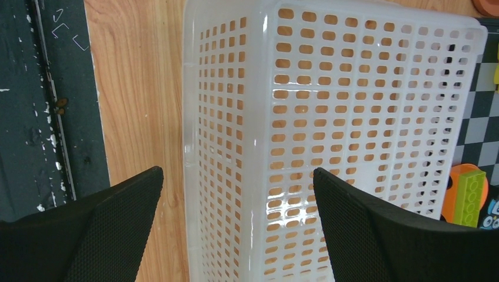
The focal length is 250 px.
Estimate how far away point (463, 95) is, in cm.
21.0
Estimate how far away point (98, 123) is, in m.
0.228
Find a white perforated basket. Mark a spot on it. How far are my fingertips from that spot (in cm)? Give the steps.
Where the fingertips would meet: at (237, 173), depth ≈ 14.9 cm
White perforated basket: at (328, 80), depth ≈ 17.0 cm
Ahead = object depth - fingertip depth = 17.0 - 14.9 = 2.1 cm
Right of the fingertips ≈ 6.0 cm
Down from the fingertips ≈ -5.9 cm
Straight-line distance = sqrt(ahead^2 + right^2 + down^2) = sqrt(2.1^2 + 6.0^2 + (-5.9)^2) = 8.7 cm
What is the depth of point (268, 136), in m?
0.164
